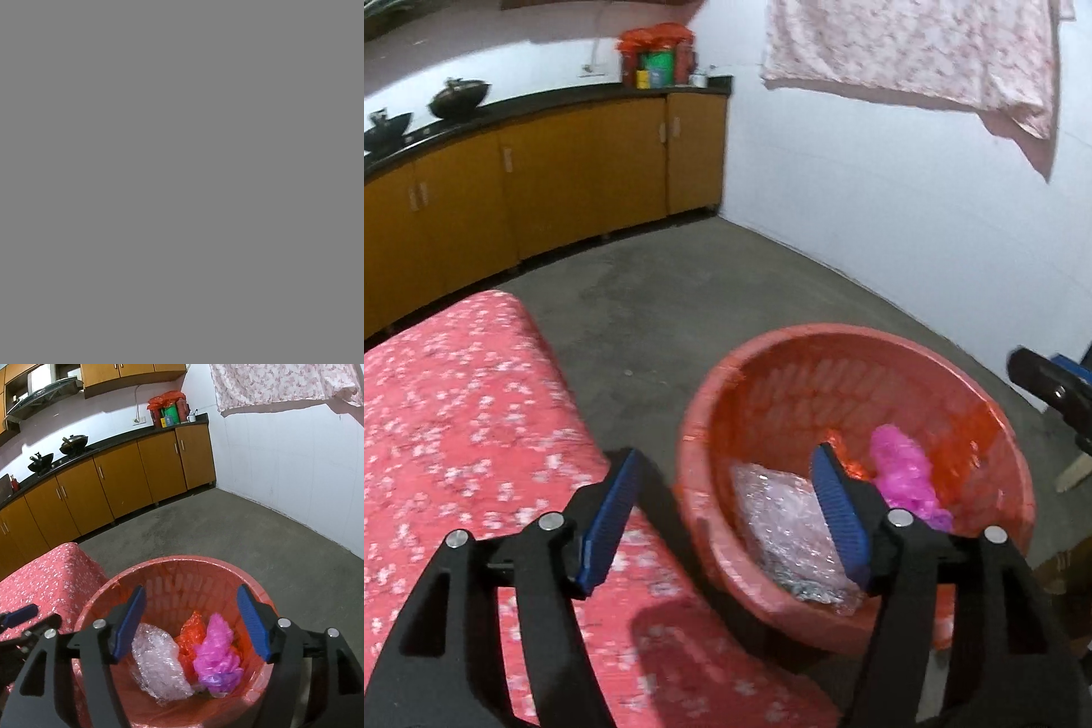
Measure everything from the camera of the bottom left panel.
### is the camera less than 0.49 metres away from the orange wrapper seen at <193, 630>
Reply YES or NO.
YES

### Between the white wall seen at <310, 475> and the red flowered cloth seen at <46, 581>, what's the distance?
Around 1.324 metres

### quick q: the red flowered cloth seen at <46, 581> farther from cam than the pink plastic bag seen at <219, 652>? Reply YES or NO.
YES

### Is the red plastic bin seen at <182, 566> located more distant from the camera compared to pixel <167, 510>? Reply YES or NO.
NO

### Which is at less depth: the white wall seen at <310, 475> or pixel <234, 510>?
The white wall seen at <310, 475>

